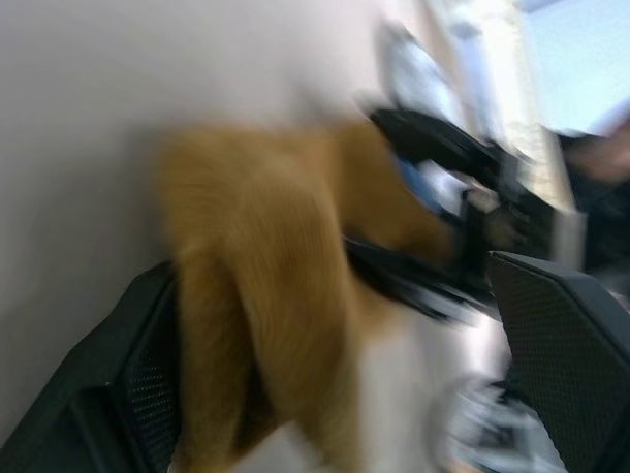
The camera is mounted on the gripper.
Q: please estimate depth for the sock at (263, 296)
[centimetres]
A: 7.7 cm.
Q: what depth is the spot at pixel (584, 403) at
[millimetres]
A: 65 mm.
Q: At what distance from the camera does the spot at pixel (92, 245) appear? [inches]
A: 2.9 in.
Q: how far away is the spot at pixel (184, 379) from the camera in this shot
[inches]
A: 3.0 in.
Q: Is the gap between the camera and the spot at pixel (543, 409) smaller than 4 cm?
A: No.
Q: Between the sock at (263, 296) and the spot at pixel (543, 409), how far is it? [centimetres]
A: 5.8 cm.
